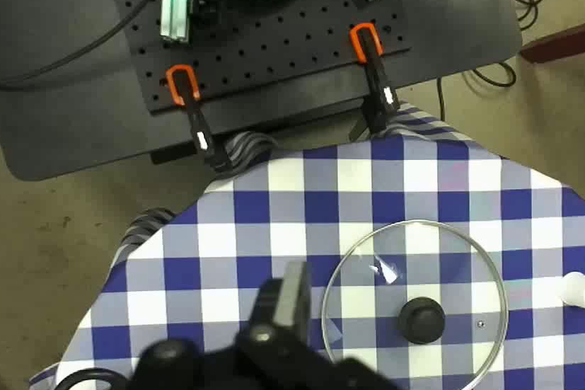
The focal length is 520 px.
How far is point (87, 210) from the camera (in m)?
1.312
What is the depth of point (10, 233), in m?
1.294
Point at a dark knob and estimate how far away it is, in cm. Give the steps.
Location: (422, 316)
Endpoints: (398, 320), (444, 320)
Size in the image = 444 − 398 = 46 px
Physical size ≈ 5.8 cm
Distance from the camera = focal length × physical size / size in the image = 520 × 5.8 / 46 = 65.6 cm
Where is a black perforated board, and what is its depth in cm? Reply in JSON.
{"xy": [277, 39], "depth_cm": 57.7}
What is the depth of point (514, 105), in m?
1.415
